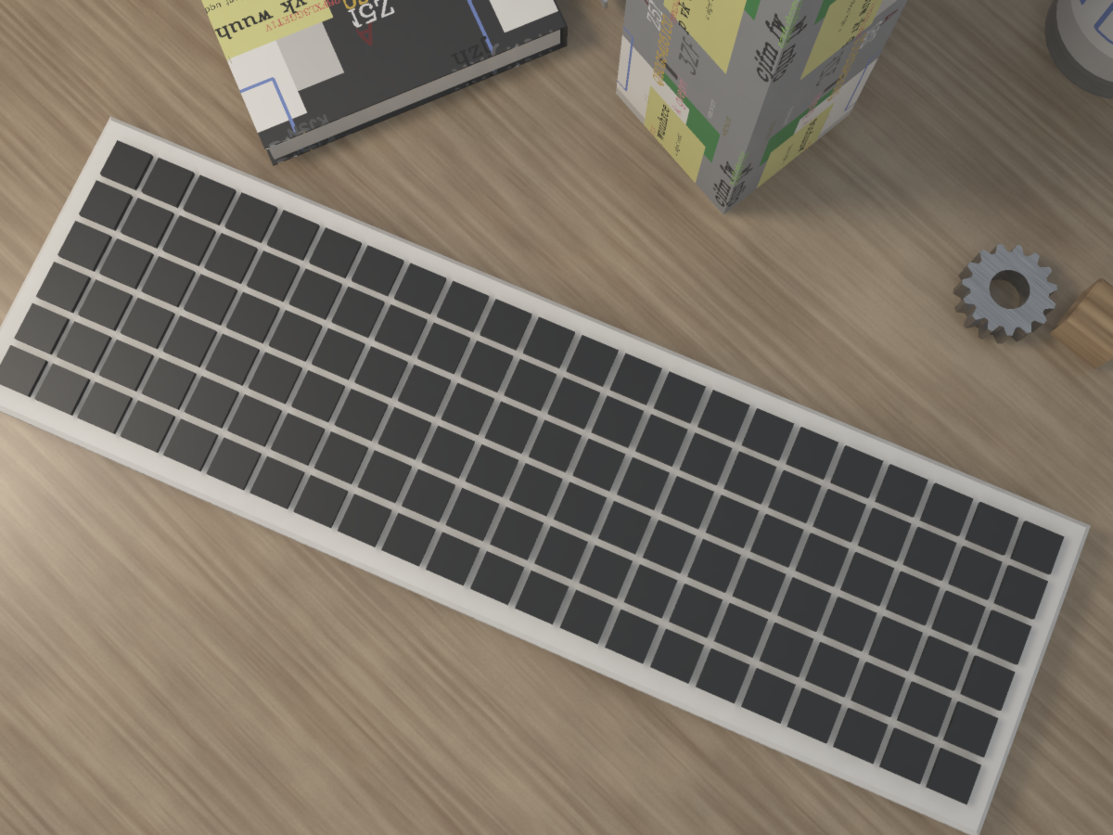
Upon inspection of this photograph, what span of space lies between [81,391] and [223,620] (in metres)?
0.11

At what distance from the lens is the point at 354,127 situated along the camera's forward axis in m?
0.62

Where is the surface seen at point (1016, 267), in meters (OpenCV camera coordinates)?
(0.188, -0.061, 0.596)

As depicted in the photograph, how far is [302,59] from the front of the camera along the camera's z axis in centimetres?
60.6

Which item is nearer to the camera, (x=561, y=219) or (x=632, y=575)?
(x=632, y=575)

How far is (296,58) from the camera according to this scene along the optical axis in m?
0.61

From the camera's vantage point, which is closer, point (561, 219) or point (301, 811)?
point (301, 811)

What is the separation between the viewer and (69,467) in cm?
59.2

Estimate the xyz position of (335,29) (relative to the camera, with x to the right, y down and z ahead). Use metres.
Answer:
(-0.093, -0.162, 0.609)

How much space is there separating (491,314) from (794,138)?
14.1 centimetres

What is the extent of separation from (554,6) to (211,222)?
16.9 cm

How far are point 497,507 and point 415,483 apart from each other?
3.4 centimetres

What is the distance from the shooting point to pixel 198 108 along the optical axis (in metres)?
0.62

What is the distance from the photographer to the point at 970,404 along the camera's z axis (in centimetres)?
59.9

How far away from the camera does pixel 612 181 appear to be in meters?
0.62

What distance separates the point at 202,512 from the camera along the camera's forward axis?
0.59 meters

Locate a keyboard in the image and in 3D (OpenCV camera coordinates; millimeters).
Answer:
(542, 472), at (-6, 22, 575)
